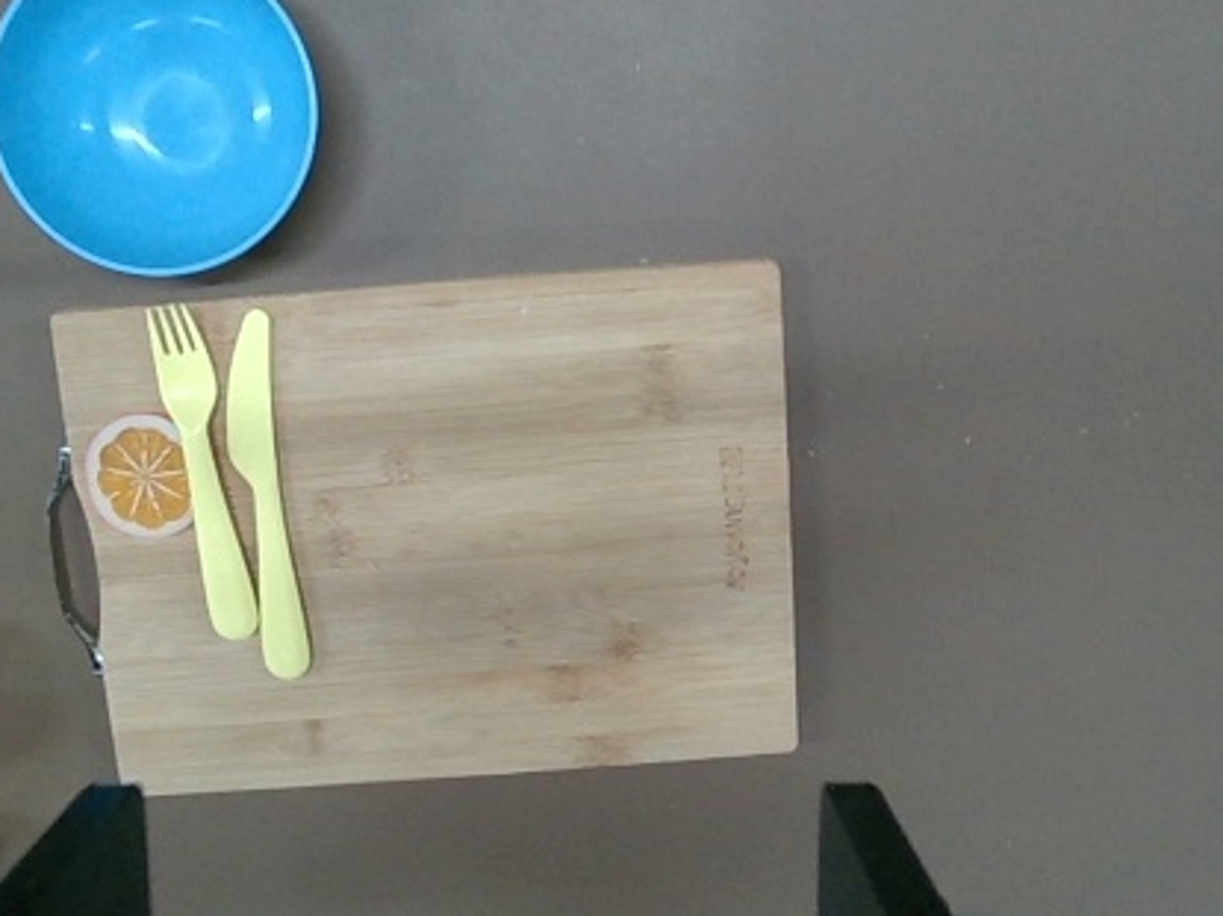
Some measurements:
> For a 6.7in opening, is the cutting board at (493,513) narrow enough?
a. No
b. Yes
a
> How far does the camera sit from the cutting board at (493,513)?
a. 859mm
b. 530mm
b
